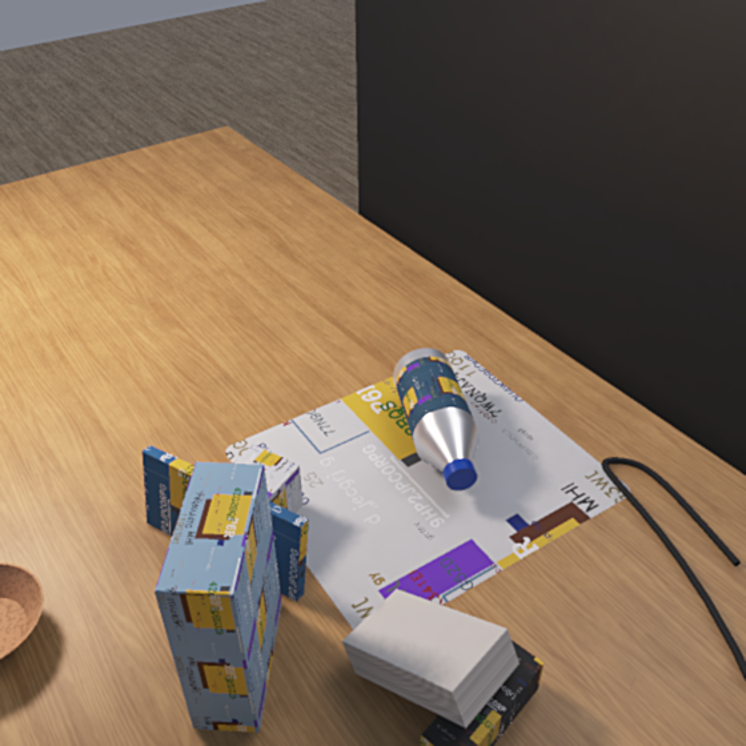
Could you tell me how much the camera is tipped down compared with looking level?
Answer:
39°
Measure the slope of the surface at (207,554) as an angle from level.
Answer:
0°
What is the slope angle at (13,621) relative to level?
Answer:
0°
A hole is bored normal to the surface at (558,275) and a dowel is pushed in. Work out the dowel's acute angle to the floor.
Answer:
0°
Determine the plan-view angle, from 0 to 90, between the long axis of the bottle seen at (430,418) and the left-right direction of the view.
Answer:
79°
